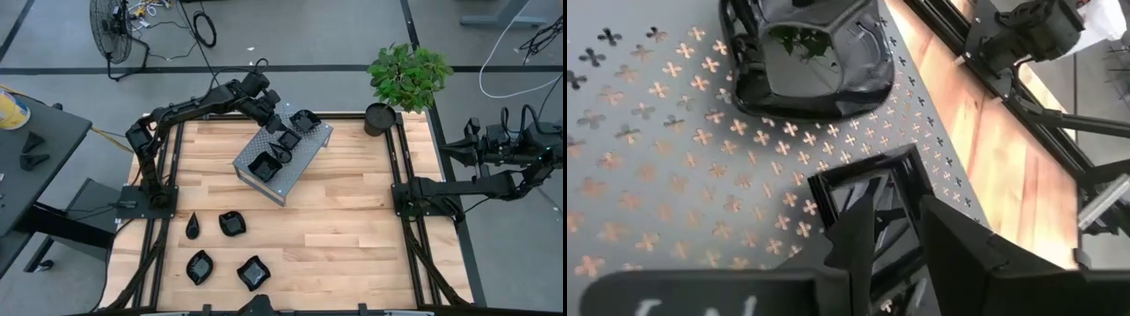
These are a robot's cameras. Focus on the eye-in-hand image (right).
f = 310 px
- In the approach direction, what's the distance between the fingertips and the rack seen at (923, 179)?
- Approx. 5.5 centimeters.
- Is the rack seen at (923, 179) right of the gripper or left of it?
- Right.
